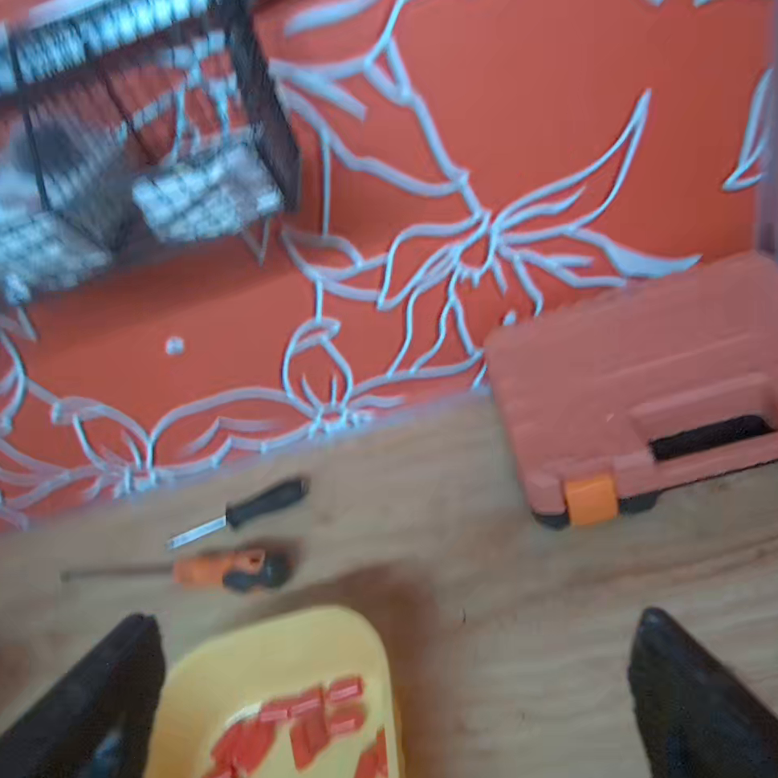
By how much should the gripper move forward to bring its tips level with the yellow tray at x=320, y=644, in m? 0.173
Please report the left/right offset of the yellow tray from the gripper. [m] left 0.053
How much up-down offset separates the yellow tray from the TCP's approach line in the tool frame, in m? down 0.246
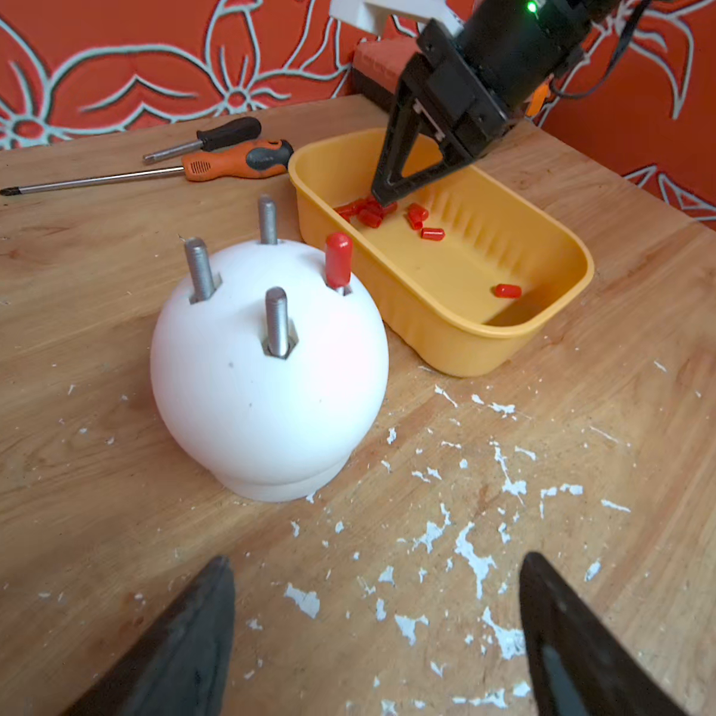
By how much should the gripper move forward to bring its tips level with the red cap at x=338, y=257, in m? 0.105
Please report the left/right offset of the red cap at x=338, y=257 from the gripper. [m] left 0.015
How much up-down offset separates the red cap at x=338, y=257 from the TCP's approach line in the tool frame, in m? up 0.043
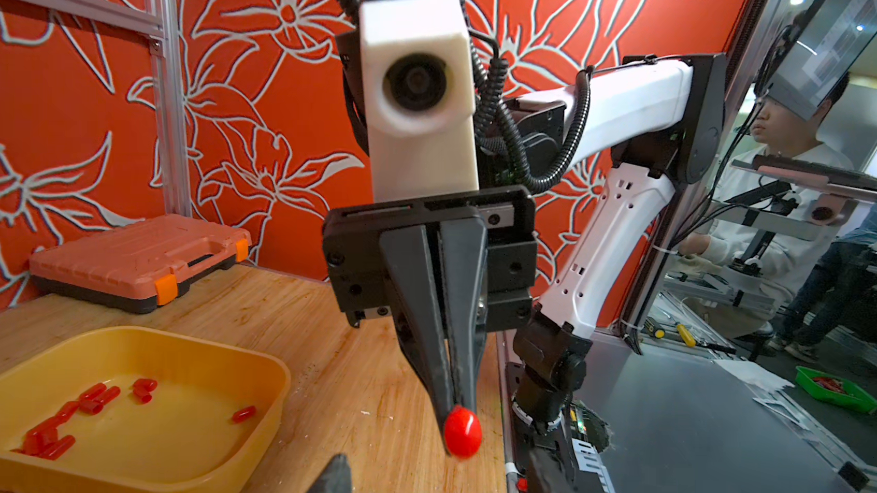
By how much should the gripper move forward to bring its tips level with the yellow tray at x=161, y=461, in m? 0.165
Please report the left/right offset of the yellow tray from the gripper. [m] left 0.270
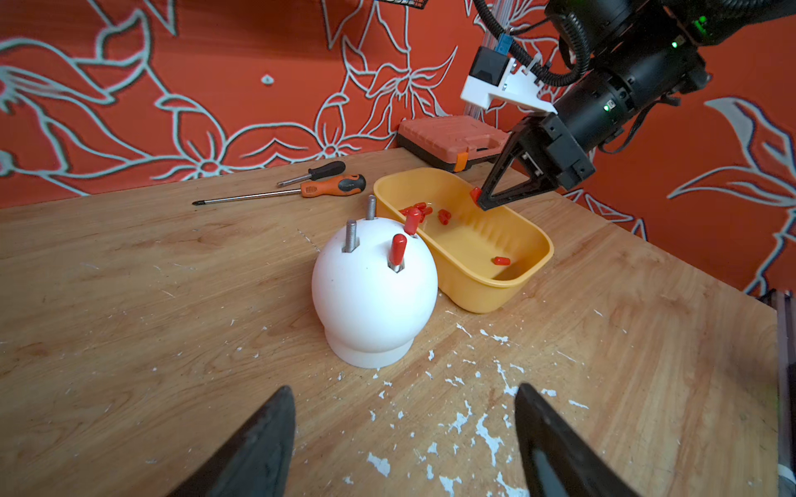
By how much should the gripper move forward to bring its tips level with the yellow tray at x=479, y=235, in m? 0.350
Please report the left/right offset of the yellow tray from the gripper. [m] right 0.126
